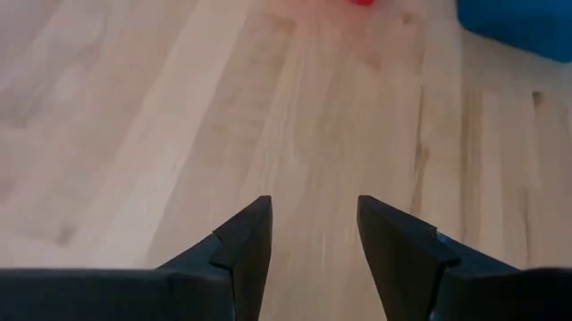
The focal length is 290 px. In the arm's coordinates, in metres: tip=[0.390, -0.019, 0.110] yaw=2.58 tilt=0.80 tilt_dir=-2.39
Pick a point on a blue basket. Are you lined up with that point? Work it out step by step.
Blue basket: pixel (529, 23)
Going straight down, the gripper lands at: (264, 250)
Gap right in the picture ≈ 0.278 m
Gap up in the picture ≈ 0.245 m
Picture right, in the arm's axes = (cos(yaw), sin(yaw)) = (cos(2.58), sin(2.58)) = (-0.846, 0.533)
Picture up, in the arm's axes = (-sin(yaw), cos(yaw)) = (-0.533, -0.846)
Move = gap right × picture right + gap up × picture up = 0.278 × (-0.846, 0.533) + 0.245 × (-0.533, -0.846) = (-0.366, -0.059) m
Goal = tip + move = (0.390, -0.019) + (-0.366, -0.059) = (0.024, -0.078) m
Distance to move = √((-0.366)² + (-0.059)²) = 0.371 m
Lined up (within 0.02 m)? 0.371 ≥ 0.02, so no
